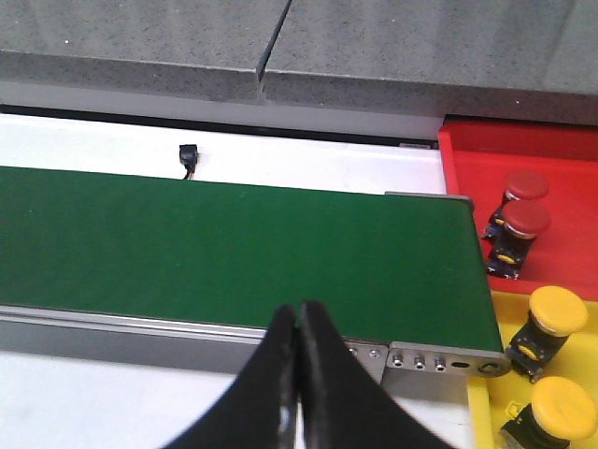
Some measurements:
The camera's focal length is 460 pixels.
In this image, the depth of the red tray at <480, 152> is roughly 56.9 centimeters.
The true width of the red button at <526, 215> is 3.7 centimeters.
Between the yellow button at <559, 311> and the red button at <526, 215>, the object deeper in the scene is the red button.
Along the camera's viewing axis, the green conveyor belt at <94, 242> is 37.5 centimeters out.
